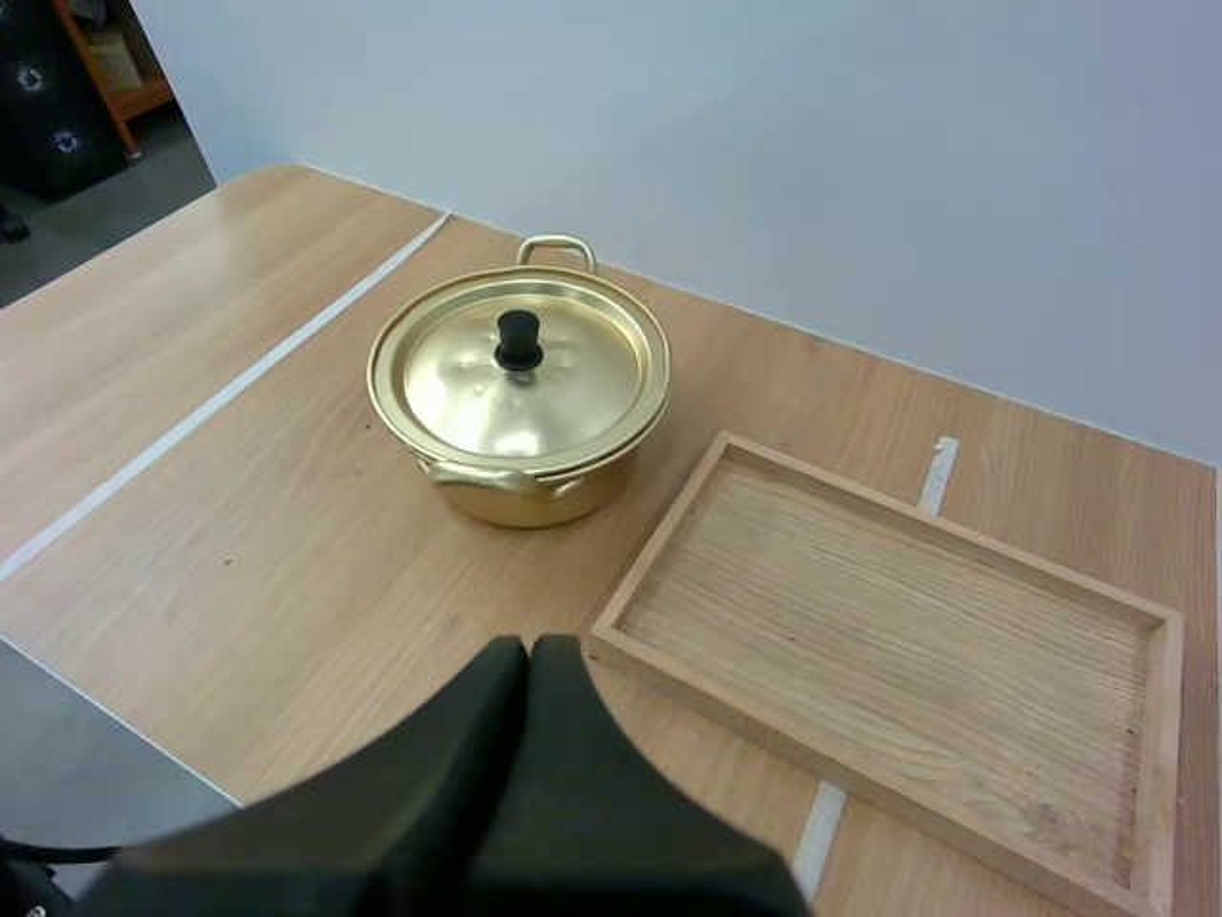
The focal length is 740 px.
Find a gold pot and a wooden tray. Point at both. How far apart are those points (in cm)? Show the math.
Gold pot: at (520, 377), depth ≈ 40.5 cm
Wooden tray: at (965, 682), depth ≈ 36.6 cm
Difference in the image plane ≈ 27.5 cm
Depth difference = 40.5 - 36.6 = 3.9 cm
Total distance = √(difference in the image plane² + depth difference²) = √(27.5² + 3.9²) = 27.8 cm
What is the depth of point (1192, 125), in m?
0.36
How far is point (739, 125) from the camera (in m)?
0.47
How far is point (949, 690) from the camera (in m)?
0.36
